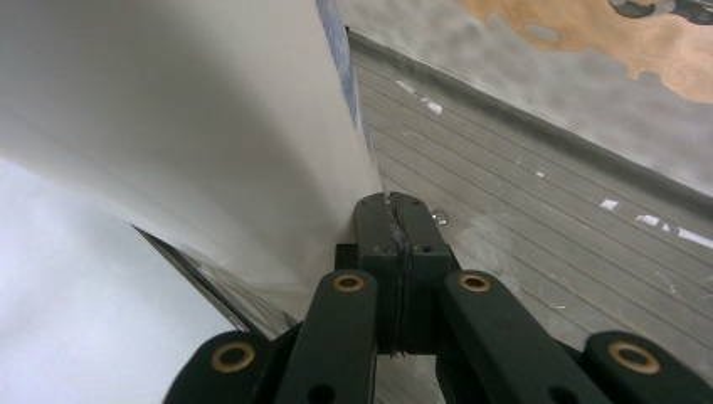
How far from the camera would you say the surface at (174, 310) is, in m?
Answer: Looks like 0.168 m.
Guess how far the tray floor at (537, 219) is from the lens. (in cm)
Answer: The depth is 16.0 cm.
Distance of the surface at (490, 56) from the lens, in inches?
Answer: Approximately 6.9 in.
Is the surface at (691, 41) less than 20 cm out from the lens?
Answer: yes
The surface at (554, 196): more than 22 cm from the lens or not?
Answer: no
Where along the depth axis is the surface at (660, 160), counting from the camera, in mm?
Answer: Somewhere near 156 mm.
